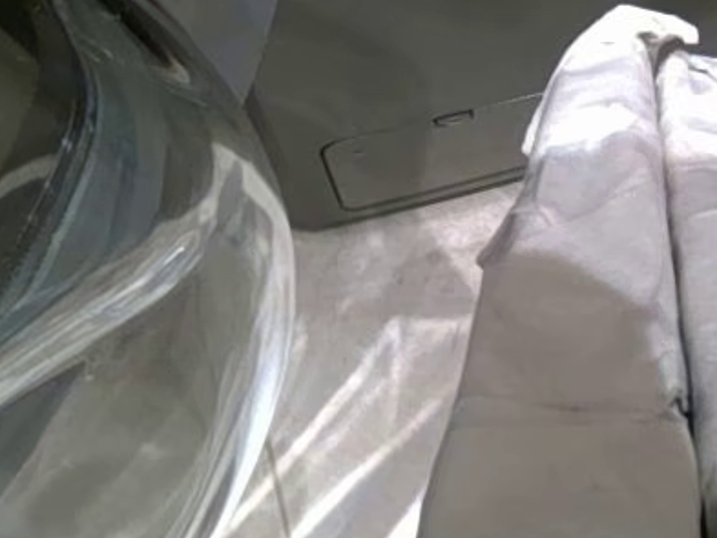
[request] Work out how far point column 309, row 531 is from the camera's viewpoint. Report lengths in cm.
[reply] Estimated at 82cm.
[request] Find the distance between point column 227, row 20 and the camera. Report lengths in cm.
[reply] That's 43cm.
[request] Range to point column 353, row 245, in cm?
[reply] Maybe 87cm.
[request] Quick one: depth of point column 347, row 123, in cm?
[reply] Estimated at 71cm.
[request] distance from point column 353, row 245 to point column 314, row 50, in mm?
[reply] roughly 257mm
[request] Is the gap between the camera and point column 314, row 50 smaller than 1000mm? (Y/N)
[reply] Y
